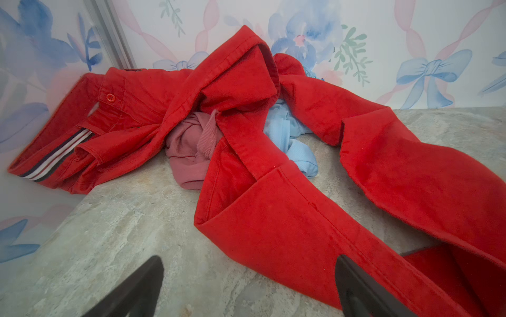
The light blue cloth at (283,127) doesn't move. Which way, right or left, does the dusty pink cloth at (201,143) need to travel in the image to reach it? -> Right
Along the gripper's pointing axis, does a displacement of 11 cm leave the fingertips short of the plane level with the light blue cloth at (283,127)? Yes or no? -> Yes
